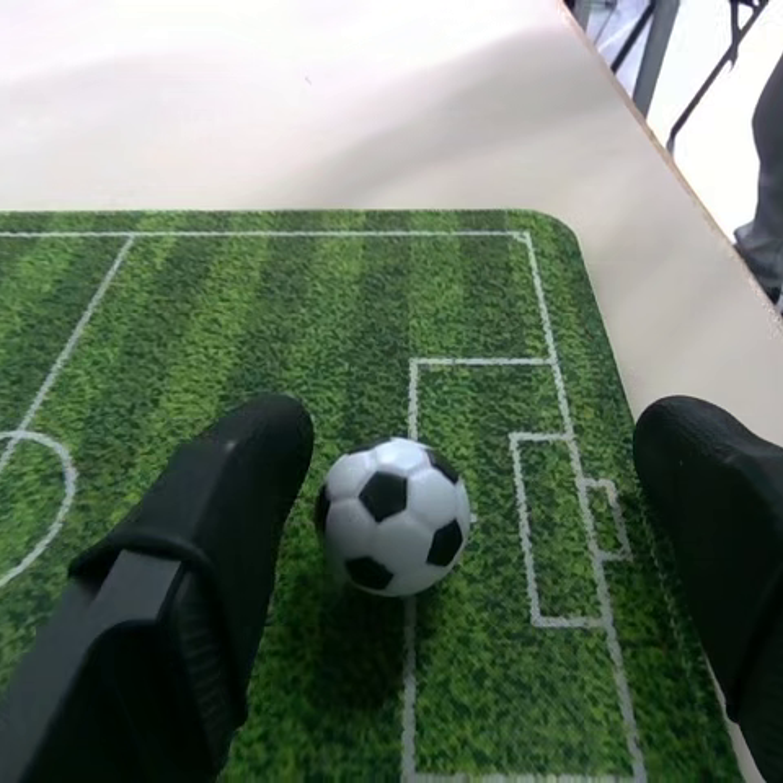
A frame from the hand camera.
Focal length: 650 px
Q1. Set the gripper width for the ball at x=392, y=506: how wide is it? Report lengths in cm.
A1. Approx. 2.3 cm

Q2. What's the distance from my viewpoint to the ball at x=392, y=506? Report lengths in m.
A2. Approx. 0.092 m

